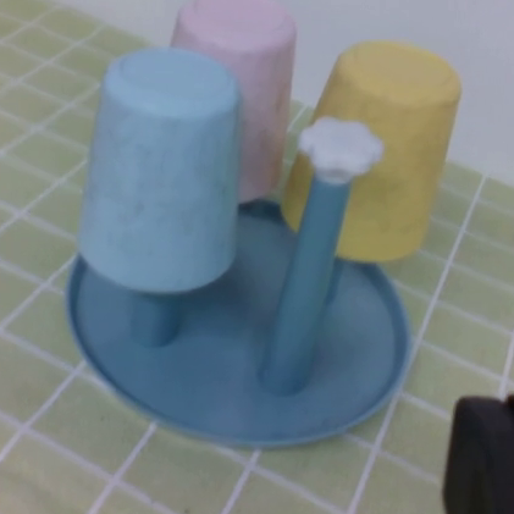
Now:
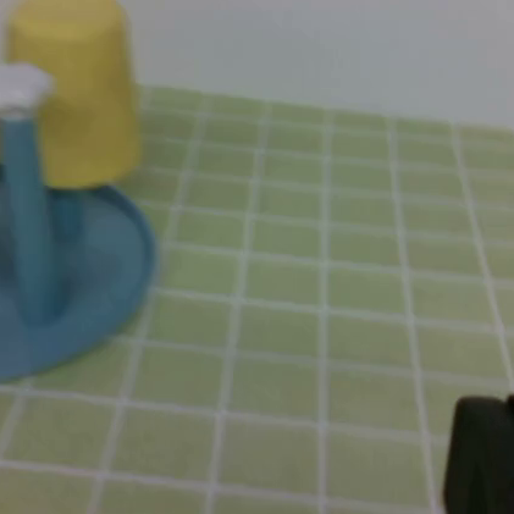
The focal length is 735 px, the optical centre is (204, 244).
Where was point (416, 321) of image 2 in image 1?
out of view
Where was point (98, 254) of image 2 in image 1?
[346, 330]
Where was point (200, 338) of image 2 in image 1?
[442, 463]
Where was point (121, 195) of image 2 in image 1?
[383, 274]
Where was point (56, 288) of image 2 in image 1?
[305, 359]
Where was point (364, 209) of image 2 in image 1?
out of view
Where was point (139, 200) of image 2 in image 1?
[397, 282]
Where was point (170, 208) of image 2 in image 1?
[428, 300]
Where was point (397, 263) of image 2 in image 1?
out of view
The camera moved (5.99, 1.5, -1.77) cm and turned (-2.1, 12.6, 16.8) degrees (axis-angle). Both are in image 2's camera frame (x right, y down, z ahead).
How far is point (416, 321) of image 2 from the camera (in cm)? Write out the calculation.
In image 1: out of view, so can't triangulate
Depth by eye ≈ 41.9 cm
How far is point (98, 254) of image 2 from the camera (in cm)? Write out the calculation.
In image 1: (346, 330)
Lens distortion: small
With the camera's turn undone = (346, 330) rotated by (2.1, -12.6, -16.8) degrees = (199, 281)
Shift in x = 199 - 98 = 101 px
Pixels from centre = 199 - 204 = -5 px
Depth = (focal length · move right - pixels from centre · move ahead) / shift = (735 · 5.99 - (-5) · (-1.77)) / 101 = (4402.65 - 8.85) / 101 = 4393.8 / 101 = 43.5 cm
